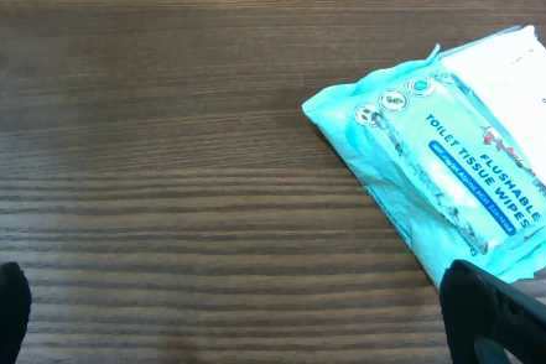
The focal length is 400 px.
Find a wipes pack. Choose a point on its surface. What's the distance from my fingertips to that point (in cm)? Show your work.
Where the fingertips would meet: pixel (233, 284), depth ≈ 9.5 cm
Wipes pack: pixel (477, 208), depth ≈ 17.4 cm
Forward = object depth − fingertip depth = 17.4 − 9.5 = 7.9 cm
Right of the fingertips ≈ 10.6 cm
Down from the fingertips ≈ -0.5 cm
Distance = √(forward² + right² + down²) = √(7.9² + 10.6² + (-0.5)²) = 13.2 cm
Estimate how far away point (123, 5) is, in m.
0.270
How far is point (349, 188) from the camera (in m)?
0.215
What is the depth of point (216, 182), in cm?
21.1
